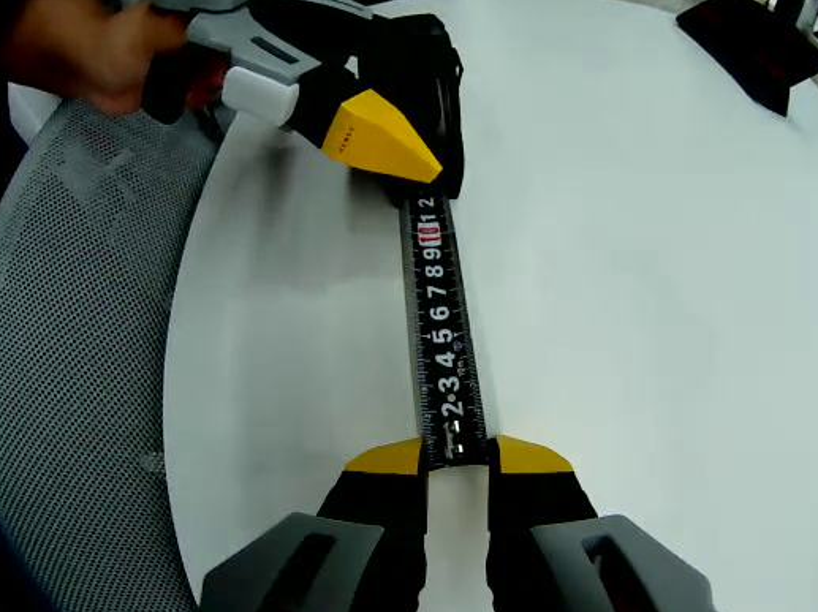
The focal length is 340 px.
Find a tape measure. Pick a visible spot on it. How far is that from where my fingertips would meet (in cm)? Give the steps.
Where the fingertips would meet: at (469, 425), depth ≈ 12.5 cm
Tape measure: at (453, 430), depth ≈ 10.6 cm
Ahead = object depth - fingertip depth = 10.6 - 12.5 = -1.9 cm
Right of the fingertips ≈ -0.6 cm
Down from the fingertips ≈ -0.7 cm
Distance = √(ahead² + right² + down²) = √((-1.9)² + (-0.6)² + (-0.7)²) = 2.1 cm
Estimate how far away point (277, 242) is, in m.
0.171
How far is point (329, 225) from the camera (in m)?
0.173
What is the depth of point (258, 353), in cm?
14.2
